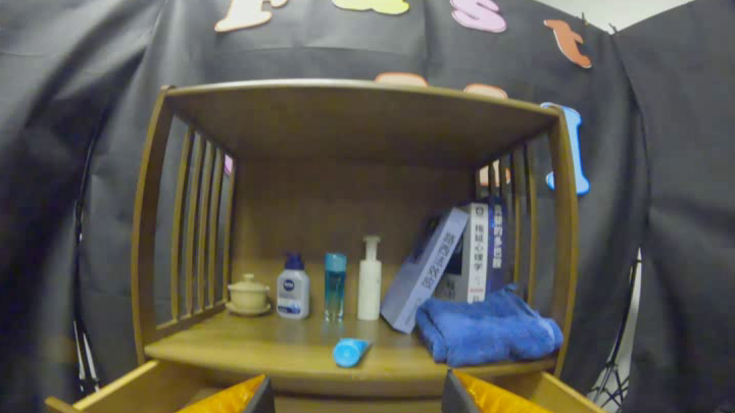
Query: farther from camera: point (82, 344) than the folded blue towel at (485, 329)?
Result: yes
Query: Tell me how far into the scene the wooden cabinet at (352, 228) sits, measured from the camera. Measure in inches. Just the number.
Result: 28.1
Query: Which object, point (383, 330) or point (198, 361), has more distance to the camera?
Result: point (383, 330)
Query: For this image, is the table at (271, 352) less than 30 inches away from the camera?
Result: yes
